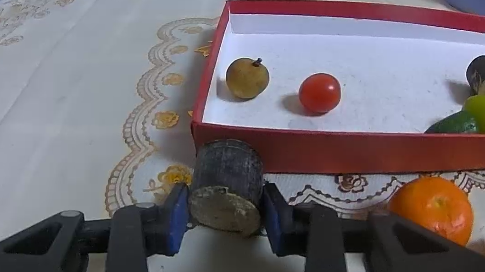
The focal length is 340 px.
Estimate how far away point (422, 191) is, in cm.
12.7
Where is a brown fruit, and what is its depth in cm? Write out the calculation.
Location: (248, 77)
Opposite edges: (236, 59), (257, 95)
Size in the image = sqrt((257 - 236)^2 + (95 - 59)^2) = 42 px
Actual size ≈ 2.8 cm
Depth = focal length * actual size / size in the image = 340 * 2.8 / 42 = 22.7 cm
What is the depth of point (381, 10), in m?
0.296
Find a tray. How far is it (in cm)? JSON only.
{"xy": [398, 61], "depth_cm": 26.9}
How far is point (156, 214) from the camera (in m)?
0.104
